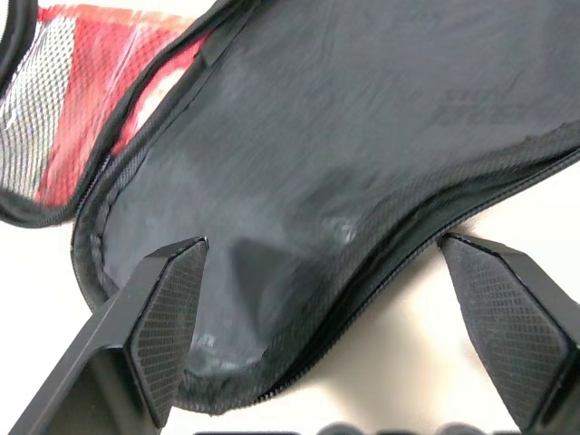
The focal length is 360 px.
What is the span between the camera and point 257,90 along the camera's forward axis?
15.0 centimetres

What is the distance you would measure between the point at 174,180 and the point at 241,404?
86 mm

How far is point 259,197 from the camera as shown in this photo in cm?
13.0

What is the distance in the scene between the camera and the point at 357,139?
126mm

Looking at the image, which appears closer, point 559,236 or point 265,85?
point 559,236

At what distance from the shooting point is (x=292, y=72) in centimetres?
14.8

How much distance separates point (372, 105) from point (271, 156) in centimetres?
4.1

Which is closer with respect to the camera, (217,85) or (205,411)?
(205,411)

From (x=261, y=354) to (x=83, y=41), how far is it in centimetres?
18.7

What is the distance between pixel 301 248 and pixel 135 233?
69mm

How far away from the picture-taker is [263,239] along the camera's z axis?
12.3cm

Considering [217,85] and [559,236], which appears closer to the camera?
[559,236]

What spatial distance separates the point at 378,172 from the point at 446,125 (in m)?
0.03

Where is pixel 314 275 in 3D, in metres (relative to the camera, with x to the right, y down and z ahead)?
(0.009, 0.018, 0.110)

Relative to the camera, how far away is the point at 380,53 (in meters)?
0.13

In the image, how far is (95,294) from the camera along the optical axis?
0.459 ft

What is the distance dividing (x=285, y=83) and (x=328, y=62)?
1.9 centimetres

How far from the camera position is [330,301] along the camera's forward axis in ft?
0.34

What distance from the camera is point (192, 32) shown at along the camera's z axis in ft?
0.55

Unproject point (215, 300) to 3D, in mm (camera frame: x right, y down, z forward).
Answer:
(-24, 28, 121)

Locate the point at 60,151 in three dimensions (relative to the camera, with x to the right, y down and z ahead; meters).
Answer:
(-0.113, -0.033, 0.177)
